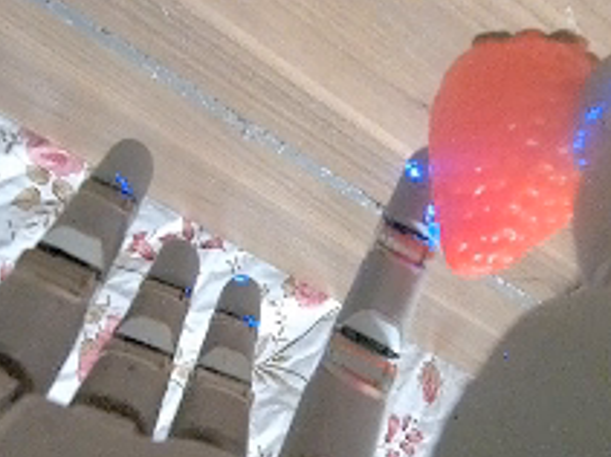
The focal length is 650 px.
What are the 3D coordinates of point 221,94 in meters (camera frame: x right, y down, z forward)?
(-0.048, -0.068, 0.367)

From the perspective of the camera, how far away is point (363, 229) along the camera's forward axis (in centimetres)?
47.4

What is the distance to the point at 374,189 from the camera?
0.402 m

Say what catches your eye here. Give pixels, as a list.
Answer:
- ball (505,151)

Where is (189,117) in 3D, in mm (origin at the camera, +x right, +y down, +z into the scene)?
(-74, -63, 412)

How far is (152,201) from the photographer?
61.9 centimetres

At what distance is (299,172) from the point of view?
42.1 centimetres

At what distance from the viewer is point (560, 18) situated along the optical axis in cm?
22.6

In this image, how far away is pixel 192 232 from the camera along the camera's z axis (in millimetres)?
636

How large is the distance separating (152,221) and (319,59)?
1.191 ft

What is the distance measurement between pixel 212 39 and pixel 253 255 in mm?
355

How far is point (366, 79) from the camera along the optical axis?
0.982 ft

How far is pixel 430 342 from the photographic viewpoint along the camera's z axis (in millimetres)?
697
